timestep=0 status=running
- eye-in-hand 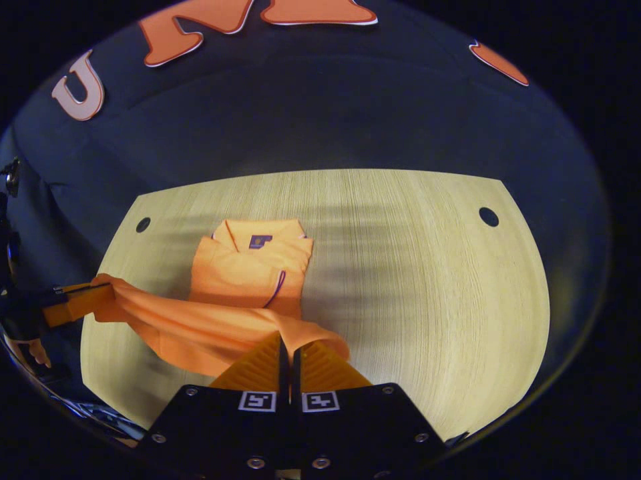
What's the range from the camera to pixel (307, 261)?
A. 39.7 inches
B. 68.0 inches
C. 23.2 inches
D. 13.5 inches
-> D.
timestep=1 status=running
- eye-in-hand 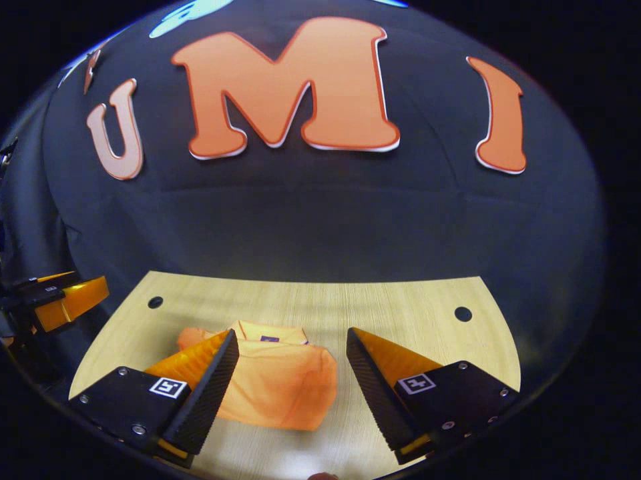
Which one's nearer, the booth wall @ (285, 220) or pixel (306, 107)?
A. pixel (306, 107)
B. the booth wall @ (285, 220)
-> A.
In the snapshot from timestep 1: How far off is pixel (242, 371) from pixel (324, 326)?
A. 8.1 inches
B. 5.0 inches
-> A.
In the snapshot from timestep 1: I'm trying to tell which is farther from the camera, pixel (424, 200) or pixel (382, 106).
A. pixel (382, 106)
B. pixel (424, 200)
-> B.
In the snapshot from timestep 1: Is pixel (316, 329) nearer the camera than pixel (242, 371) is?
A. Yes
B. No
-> B.
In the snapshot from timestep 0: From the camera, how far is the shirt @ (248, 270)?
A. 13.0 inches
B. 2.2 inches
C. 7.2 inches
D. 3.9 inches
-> A.
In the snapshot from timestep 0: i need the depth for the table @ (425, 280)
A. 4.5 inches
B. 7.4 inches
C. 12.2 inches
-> C.
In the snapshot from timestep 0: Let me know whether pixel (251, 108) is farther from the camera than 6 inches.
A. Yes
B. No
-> A.
